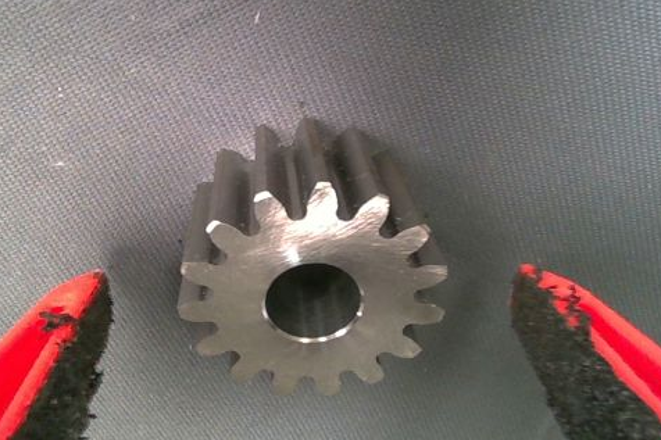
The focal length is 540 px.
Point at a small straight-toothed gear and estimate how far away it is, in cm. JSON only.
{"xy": [278, 304], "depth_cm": 9.6}
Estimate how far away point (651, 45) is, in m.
0.096
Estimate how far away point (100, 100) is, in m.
0.097
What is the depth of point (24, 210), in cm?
10.5
